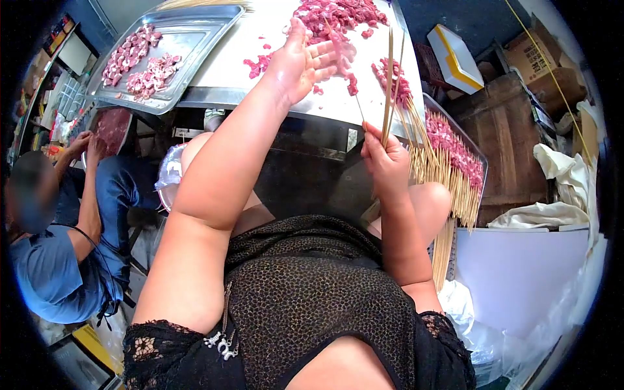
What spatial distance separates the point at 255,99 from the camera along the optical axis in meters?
0.229

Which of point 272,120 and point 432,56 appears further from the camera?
point 432,56

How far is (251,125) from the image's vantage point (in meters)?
0.233

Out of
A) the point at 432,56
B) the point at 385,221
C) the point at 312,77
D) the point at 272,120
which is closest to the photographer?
the point at 272,120

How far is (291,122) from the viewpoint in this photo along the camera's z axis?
34.19 inches

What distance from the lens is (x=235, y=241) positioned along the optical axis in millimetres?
319

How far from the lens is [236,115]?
230mm

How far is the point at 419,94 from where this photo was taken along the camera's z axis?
389 millimetres

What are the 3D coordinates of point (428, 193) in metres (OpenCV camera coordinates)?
(0.269, 0.011, 0.393)

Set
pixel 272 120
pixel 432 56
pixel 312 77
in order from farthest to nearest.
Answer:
pixel 432 56, pixel 312 77, pixel 272 120

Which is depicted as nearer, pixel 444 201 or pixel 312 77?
pixel 312 77

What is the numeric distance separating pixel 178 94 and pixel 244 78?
0.131 m

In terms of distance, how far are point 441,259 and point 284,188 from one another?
2.479 ft

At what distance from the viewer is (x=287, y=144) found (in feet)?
2.796

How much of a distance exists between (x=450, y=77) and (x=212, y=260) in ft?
3.500

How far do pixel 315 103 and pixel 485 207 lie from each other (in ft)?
3.079

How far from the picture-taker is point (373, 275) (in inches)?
9.66

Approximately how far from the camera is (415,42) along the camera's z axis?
71.3 centimetres

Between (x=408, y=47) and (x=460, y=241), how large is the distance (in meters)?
0.765

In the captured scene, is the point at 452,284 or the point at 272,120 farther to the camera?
the point at 452,284

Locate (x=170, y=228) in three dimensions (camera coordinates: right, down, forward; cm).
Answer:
(-16.5, 4.8, 19.3)

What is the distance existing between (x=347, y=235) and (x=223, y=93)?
380 millimetres

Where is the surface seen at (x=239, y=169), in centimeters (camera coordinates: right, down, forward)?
(-8.5, -2.4, 23.2)
